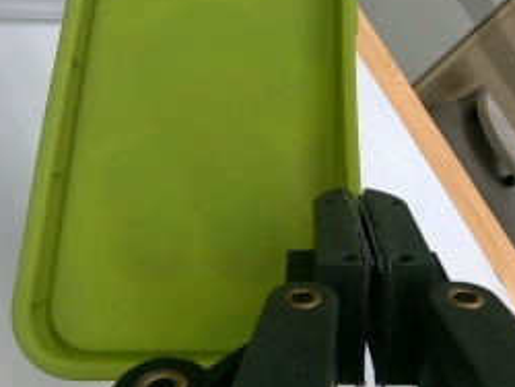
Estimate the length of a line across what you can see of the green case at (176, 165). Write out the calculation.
Actual size ≈ 7.0 cm
Endpoints: (38, 165), (357, 165)
Size in pixels = 357 - 38 = 319 px
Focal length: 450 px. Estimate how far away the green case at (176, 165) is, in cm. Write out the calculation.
Depth = focal length · actual size / size in pixels = 450 · 7.0 / 319 = 9.9 cm
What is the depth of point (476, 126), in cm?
197.0
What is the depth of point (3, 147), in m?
0.22
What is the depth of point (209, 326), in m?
0.10
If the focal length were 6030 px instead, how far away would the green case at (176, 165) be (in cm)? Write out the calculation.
Depth = focal length · actual size / size in pixels = 6030 · 7.0 / 319 = 132.3 cm
